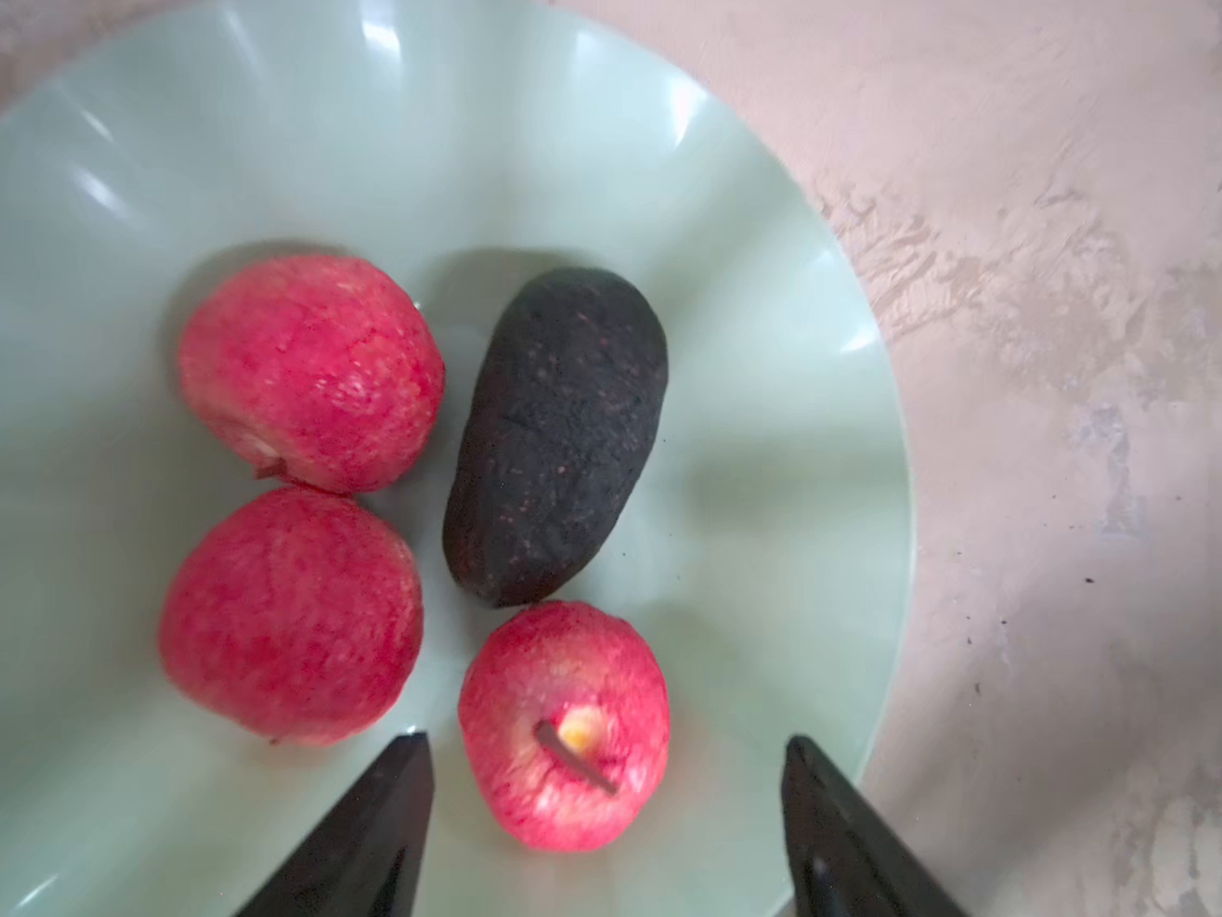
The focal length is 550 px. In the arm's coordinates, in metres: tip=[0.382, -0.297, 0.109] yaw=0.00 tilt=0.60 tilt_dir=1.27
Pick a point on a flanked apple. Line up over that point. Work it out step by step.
Flanked apple: at (564, 702)
Spot straight below the gripper: (568, 701)
Error right in the picture ≈ -0.001 m
Error up in the picture ≈ -0.001 m
Picture right, in the arm's axes = (cos(yaw), sin(yaw)) = (cos(0.00), sin(0.00)) = (1.000, 0.000)
Picture up, in the arm's axes = (-sin(yaw), cos(yaw)) = (0.000, 1.000)
Move = error right * picture right + error up * picture up = -0.001 * (1.000, 0.000) + (-0.001) * (0.000, 1.000) = (-0.001, -0.001) m
Target = tip + move = (0.382, -0.297) + (-0.001, -0.001) = (0.381, -0.298) m
Distance to move = sqrt((-0.001)^2 + (-0.001)^2) = 0.001 m
Already lined up (within 0.02 m)? 0.001 < 0.02, so yes
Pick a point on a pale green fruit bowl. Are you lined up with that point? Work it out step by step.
Pale green fruit bowl: at (451, 133)
Spot straight below the gripper: (568, 701)
Error right in the picture ≈ -0.030 m
Error up in the picture ≈ 0.131 m
Picture right, in the arm's axes = (cos(yaw), sin(yaw)) = (cos(0.00), sin(0.00)) = (1.000, 0.000)
Picture up, in the arm's axes = (-sin(yaw), cos(yaw)) = (0.000, 1.000)
Move = error right * picture right + error up * picture up = -0.030 * (1.000, 0.000) + 0.131 * (0.000, 1.000) = (-0.030, 0.131) m
Target = tip + move = (0.382, -0.297) + (-0.030, 0.131) = (0.352, -0.166) m
Distance to move = sqrt((-0.030)^2 + 0.131^2) = 0.134 m
Lined up (within 0.02 m)? 0.134 >= 0.02, so no
